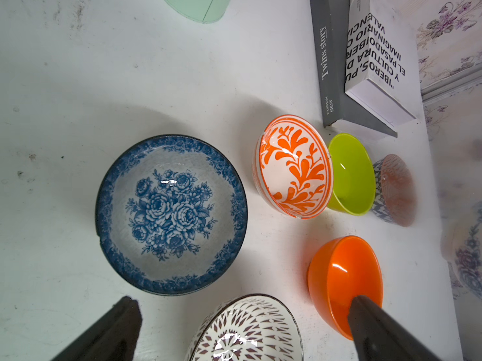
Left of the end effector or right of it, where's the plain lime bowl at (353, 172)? Going by the photo, right.
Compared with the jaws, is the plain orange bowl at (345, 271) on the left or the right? Looks like right.
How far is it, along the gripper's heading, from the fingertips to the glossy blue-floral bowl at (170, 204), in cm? Close to 12.2 centimeters.
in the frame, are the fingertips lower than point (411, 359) No.
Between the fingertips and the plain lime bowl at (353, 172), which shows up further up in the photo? The plain lime bowl at (353, 172) is further up in the photo.
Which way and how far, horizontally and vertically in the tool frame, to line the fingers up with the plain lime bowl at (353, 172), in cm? Aligning the claw with the plain lime bowl at (353, 172) in the gripper's own frame takes 17.4 centimeters to the right and 5.9 centimeters down.
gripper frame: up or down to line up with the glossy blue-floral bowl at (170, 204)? It's down.
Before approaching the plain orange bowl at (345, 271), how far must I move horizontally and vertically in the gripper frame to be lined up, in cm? It's 14.1 centimeters to the right and 16.0 centimeters down.
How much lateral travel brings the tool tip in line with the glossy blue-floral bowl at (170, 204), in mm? 75 millimeters to the left.
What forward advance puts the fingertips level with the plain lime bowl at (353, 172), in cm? Still 26.2 centimeters.
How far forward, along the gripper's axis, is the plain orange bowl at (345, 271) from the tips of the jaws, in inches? Around 6.4 inches to go.
